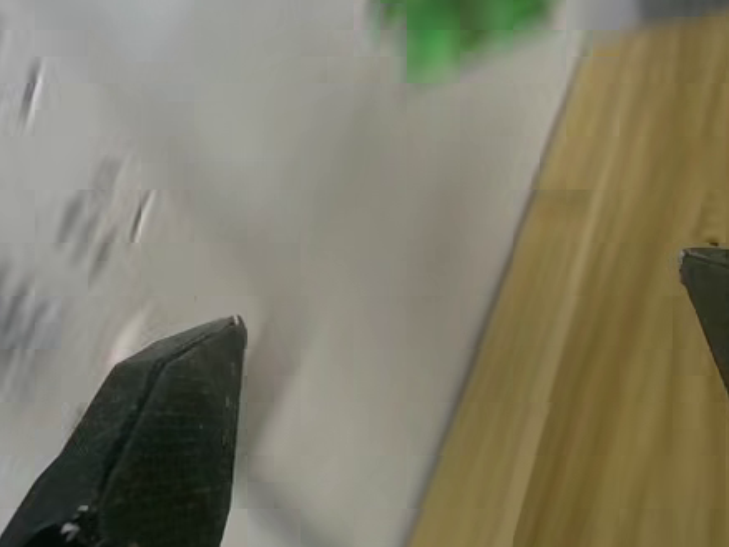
Compare the depth of the spot at [585, 148] and the spot at [704, 218]. Which is farther? Return JSON. -> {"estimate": "spot at [585, 148]"}
Looking at this photo, what's the depth of the spot at [580, 516] (mm)? Roughly is fine. Return JSON. -> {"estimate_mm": 261}
I want to know how far the spot at [704, 218] is from the spot at [583, 228]. Answer in mm. Roughly is fine. Return JSON. -> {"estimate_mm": 65}
What depth would a depth sensor at the camera report for the spot at [208, 353] (mm)? Roughly is fine. Return JSON. -> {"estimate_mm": 94}
From the camera, how far is the spot at [525, 416] (mm)? Roughly is fine. Return JSON. -> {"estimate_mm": 305}
Between the spot at [636, 97] and the spot at [583, 228], what's closest to the camera? Return JSON. -> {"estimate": "spot at [583, 228]"}
Using depth, how far is the spot at [580, 516] from the spot at [585, 148] (mm)? Roughly is fine. Return JSON. -> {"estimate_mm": 248}
I want to know how far the spot at [636, 97] is from the spot at [525, 416]. Answer in mm. Roughly is fine. Return JSON. -> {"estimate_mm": 259}
